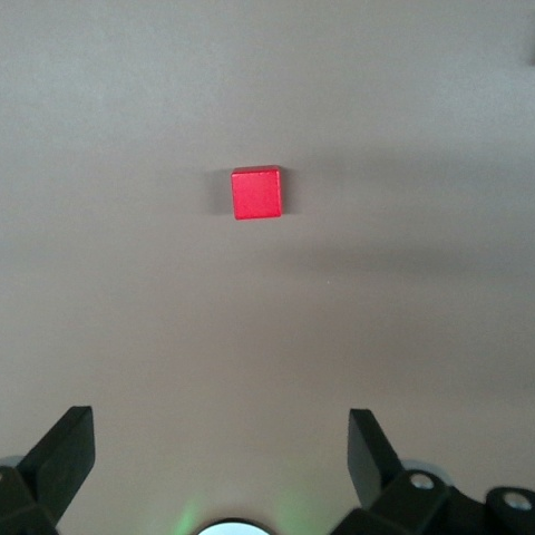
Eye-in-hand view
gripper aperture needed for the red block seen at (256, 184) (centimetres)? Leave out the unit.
4.8
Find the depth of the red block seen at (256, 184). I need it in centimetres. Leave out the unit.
44.4
